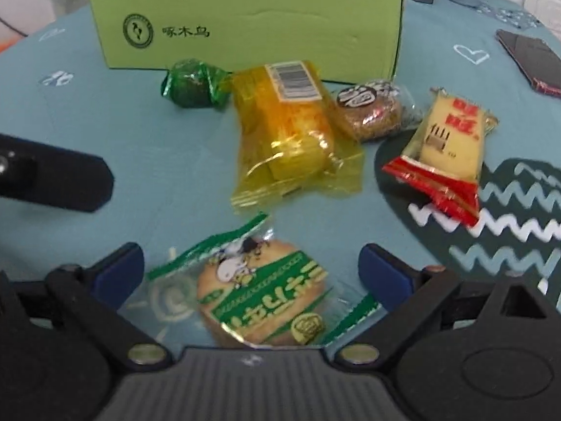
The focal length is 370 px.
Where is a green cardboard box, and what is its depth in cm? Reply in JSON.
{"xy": [248, 30], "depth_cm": 27.8}
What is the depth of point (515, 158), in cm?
19.9
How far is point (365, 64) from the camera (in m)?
0.265
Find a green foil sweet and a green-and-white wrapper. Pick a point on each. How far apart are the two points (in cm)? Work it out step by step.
Green foil sweet: pixel (191, 86), depth ≈ 25.4 cm
Green-and-white wrapper: pixel (260, 291), depth ≈ 11.6 cm
Difference in the image plane ≈ 10.7 cm
Depth difference = 25.4 - 11.6 = 13.8 cm
Straight-line distance = √(difference in the image plane² + depth difference²) = √(10.7² + 13.8²) = 17.5 cm
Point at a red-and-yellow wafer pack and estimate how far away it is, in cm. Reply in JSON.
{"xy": [445, 147], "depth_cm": 18.0}
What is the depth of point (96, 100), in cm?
29.6
